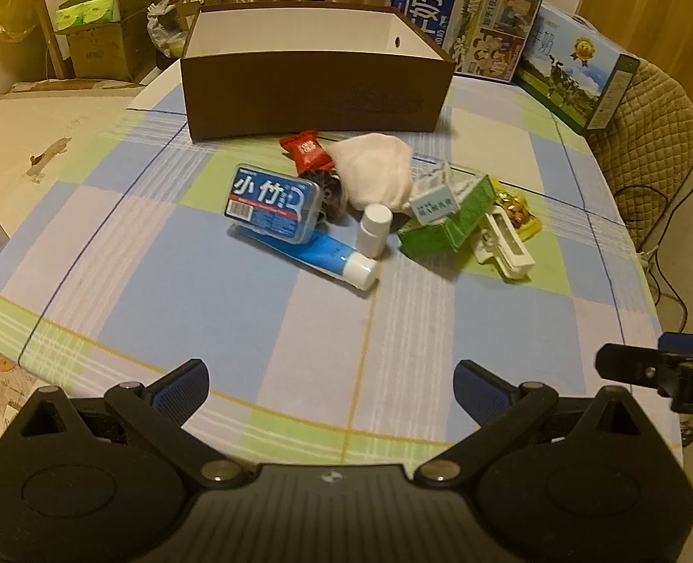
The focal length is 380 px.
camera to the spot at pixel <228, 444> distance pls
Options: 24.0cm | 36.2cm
24.0cm

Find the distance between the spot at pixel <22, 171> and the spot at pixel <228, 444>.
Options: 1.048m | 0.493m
1.048m

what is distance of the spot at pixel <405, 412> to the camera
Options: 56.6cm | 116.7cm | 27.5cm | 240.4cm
27.5cm

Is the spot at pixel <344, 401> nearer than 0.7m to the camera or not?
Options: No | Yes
Yes

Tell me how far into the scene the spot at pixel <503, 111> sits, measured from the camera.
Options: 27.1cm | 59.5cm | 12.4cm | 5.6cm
59.5cm

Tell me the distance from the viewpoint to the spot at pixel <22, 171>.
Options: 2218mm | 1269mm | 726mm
726mm

